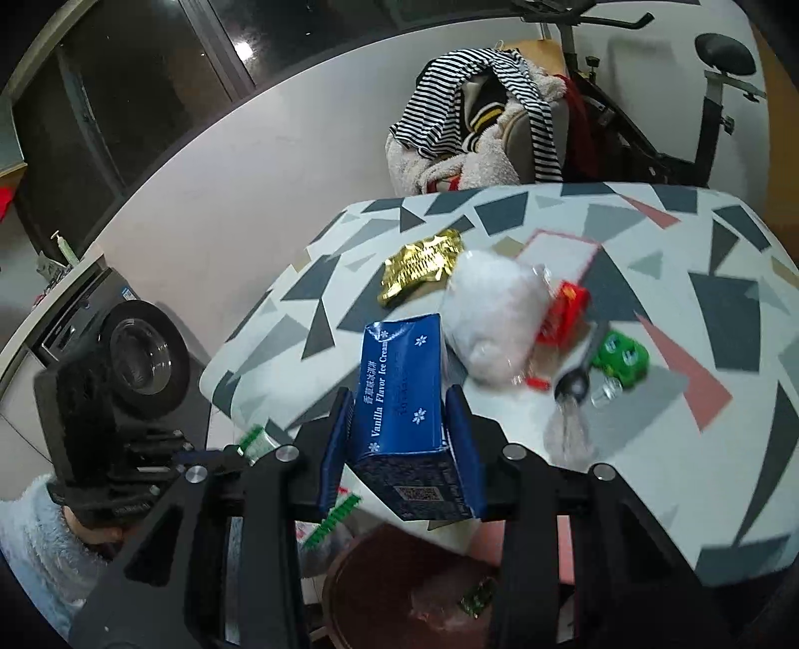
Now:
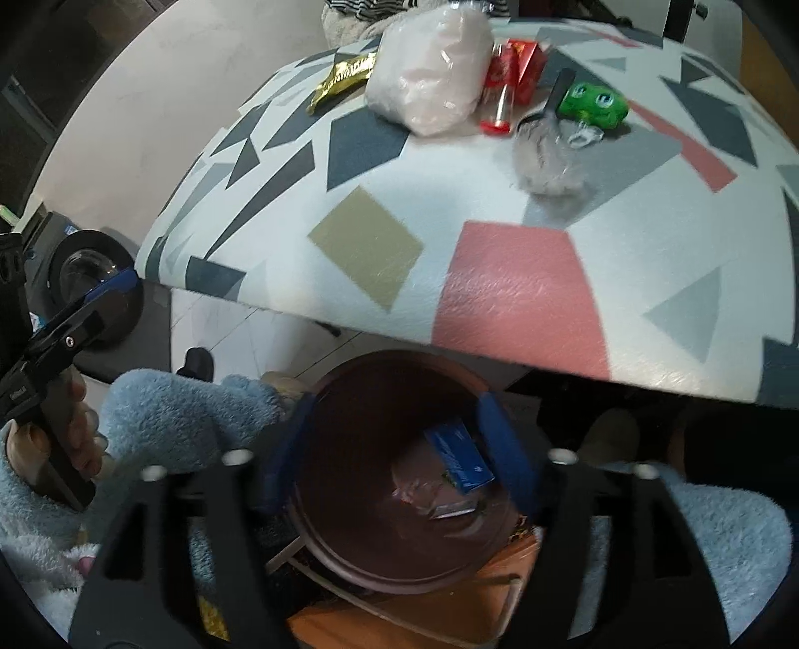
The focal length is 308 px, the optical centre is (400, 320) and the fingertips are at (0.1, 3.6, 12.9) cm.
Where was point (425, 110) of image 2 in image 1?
[486, 368]
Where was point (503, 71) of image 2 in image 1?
[553, 327]
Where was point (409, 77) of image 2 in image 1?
[475, 338]
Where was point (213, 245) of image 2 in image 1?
[294, 421]
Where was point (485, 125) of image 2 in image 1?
[531, 381]
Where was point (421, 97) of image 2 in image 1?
[484, 359]
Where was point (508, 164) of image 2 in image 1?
[542, 425]
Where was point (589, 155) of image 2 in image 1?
[604, 414]
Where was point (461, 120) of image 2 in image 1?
[512, 374]
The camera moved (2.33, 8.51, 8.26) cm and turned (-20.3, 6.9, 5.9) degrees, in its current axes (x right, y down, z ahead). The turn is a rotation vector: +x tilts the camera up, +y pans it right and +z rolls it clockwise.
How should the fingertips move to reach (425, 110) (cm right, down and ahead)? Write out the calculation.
Same point in image 1: (486, 368)
Lens distortion: too large to triangulate
Depth by eye ≈ 17.1 cm
Right of the camera ≈ 1.7 cm
Down from the camera ≈ -14.1 cm
Offset = (right, down, depth) - fingertips = (1.7, -14.1, 17.1) - (0.1, 3.6, 12.9) = (1.6, -17.7, 4.2) cm
If I closed now, would that point be between the fingertips? no
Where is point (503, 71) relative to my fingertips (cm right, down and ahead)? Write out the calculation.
Same point in image 1: (553, 327)
Lens distortion: too large to triangulate
Depth by eye ≈ 15.6 cm
Right of the camera ≈ 7.4 cm
Down from the camera ≈ -17.8 cm
Offset = (right, down, depth) - fingertips = (7.4, -17.8, 15.6) - (0.1, 3.6, 12.9) = (7.3, -21.4, 2.7) cm
If I closed now, would that point be between the fingertips? no
